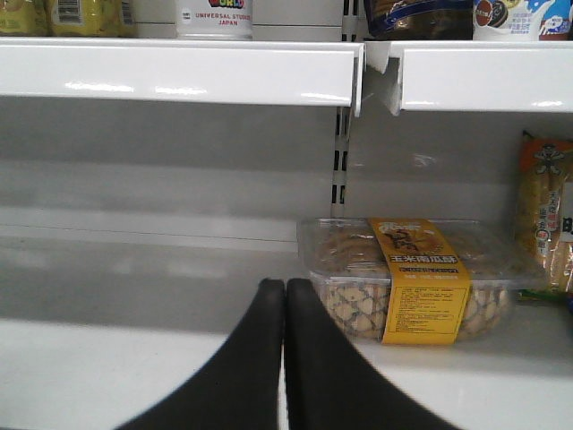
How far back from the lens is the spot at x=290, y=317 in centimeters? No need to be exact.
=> The camera is 10 centimeters from the spot at x=290, y=317.
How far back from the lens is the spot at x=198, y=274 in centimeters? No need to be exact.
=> The camera is 60 centimeters from the spot at x=198, y=274.
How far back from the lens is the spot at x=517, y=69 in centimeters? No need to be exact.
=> The camera is 20 centimeters from the spot at x=517, y=69.
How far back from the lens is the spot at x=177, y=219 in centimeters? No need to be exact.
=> The camera is 66 centimeters from the spot at x=177, y=219.
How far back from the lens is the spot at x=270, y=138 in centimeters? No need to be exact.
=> The camera is 61 centimeters from the spot at x=270, y=138.
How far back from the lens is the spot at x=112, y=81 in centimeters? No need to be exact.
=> The camera is 24 centimeters from the spot at x=112, y=81.
